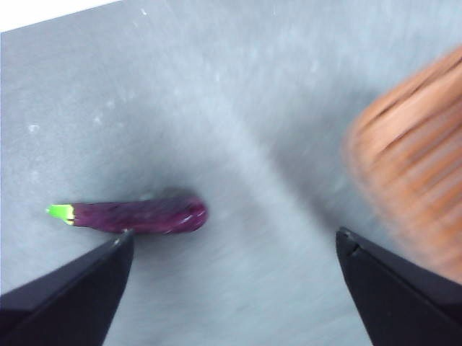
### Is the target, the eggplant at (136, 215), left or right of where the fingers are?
left

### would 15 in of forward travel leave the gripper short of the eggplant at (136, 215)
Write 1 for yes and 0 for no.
0

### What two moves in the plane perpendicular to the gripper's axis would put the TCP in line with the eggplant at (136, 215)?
4.3 in to the left, then 3.8 in down

